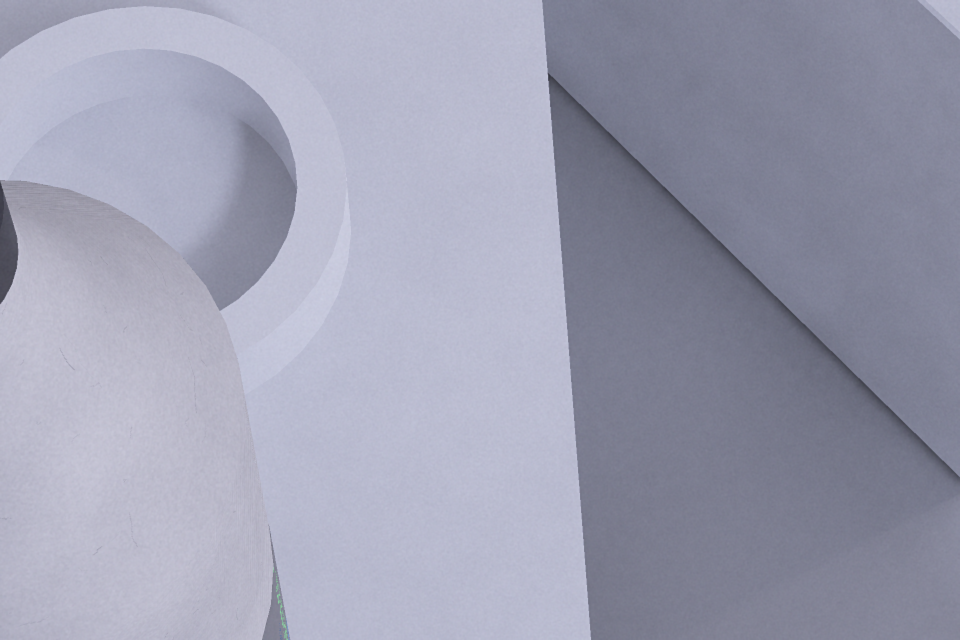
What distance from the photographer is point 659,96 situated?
3.446 ft

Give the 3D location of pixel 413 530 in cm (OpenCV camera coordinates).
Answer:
(-1.6, 4.9, 80.8)

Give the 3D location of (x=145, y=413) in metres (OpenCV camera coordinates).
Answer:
(-0.053, 0.015, 0.544)

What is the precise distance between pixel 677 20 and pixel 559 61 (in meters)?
0.10

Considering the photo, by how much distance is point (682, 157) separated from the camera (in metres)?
1.07

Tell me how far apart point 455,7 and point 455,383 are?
4.04 inches

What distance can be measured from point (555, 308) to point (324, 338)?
0.06 meters

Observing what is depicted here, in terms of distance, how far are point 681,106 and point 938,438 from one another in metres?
0.13

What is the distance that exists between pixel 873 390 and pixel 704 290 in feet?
0.21

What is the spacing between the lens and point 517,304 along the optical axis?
0.83 meters

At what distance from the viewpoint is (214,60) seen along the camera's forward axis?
32.76 inches

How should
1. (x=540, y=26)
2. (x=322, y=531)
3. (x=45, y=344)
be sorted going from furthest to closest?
(x=540, y=26) → (x=322, y=531) → (x=45, y=344)

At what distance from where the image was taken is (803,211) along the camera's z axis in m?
1.02

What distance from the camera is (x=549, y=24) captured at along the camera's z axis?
3.562ft

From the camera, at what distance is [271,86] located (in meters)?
0.83

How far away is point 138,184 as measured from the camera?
0.85 metres

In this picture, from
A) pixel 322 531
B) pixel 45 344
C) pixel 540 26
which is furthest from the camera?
pixel 540 26

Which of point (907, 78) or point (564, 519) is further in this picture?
point (907, 78)

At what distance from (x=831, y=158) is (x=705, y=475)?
13.1 cm

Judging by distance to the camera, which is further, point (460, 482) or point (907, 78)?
point (907, 78)

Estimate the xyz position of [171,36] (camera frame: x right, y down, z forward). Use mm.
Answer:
(-75, -69, 835)

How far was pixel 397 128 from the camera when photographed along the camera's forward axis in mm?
851
